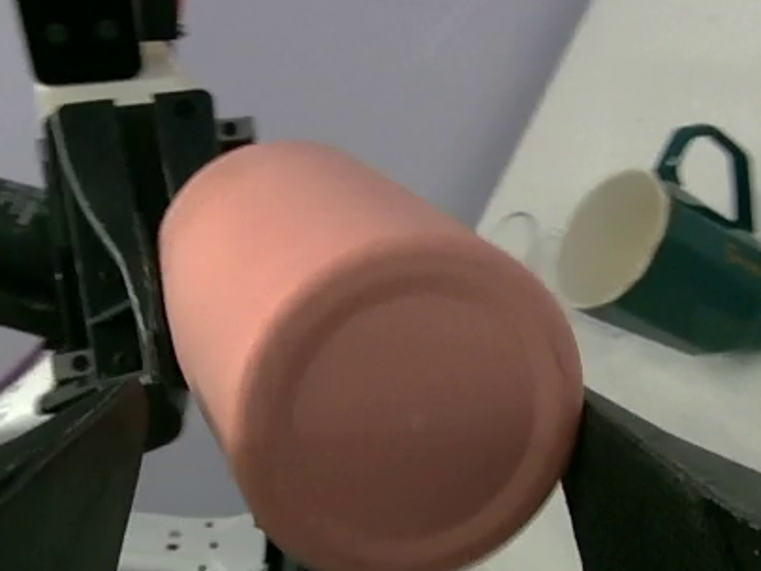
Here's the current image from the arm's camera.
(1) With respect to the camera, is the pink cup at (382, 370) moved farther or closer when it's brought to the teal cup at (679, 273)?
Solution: farther
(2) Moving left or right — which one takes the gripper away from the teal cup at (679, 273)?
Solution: left
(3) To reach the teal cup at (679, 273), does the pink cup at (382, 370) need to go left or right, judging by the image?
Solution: right
